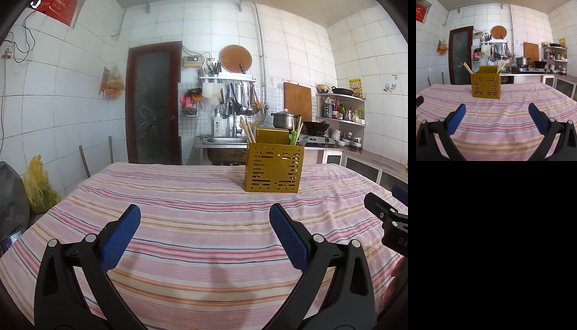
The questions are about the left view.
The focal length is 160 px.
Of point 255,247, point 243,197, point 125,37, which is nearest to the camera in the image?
point 255,247

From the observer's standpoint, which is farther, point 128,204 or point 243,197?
point 243,197

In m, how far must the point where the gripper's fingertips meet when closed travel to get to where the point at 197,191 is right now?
0.27

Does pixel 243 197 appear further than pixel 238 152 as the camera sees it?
No

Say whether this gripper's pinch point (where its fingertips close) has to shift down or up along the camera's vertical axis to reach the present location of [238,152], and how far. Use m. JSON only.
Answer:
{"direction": "up", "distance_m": 0.108}

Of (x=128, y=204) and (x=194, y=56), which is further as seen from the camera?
(x=194, y=56)

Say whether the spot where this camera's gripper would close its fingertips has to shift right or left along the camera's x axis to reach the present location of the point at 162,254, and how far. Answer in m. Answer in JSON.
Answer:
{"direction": "left", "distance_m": 0.059}

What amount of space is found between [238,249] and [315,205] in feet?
0.74

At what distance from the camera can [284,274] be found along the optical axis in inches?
5.66

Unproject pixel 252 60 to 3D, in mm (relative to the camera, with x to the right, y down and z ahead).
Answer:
(558, -1164, 1466)

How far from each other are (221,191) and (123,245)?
0.33 meters

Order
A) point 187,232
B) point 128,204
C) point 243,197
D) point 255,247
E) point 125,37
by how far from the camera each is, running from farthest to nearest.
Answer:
point 125,37 > point 243,197 > point 128,204 > point 187,232 > point 255,247

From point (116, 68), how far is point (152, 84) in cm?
56.4

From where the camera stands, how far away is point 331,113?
56.66 inches

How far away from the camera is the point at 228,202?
0.34 metres

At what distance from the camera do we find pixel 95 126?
1.35 m

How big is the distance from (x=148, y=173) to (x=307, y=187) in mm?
500

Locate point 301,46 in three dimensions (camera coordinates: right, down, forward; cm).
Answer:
(133.8, -158.7, 139.2)

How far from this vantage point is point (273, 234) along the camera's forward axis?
227 mm

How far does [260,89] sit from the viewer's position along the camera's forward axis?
154.8 cm

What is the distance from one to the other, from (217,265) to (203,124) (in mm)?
1566

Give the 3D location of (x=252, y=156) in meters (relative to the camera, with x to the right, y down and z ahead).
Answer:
(0.121, -0.012, 0.375)

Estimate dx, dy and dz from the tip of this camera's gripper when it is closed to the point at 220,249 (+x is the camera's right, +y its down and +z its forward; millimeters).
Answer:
(24, 95, 73)

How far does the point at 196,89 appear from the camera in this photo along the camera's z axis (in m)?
1.46

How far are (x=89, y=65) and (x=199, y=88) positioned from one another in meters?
1.20

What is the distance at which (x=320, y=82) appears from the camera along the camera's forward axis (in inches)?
60.14

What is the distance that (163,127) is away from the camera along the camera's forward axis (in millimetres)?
1674
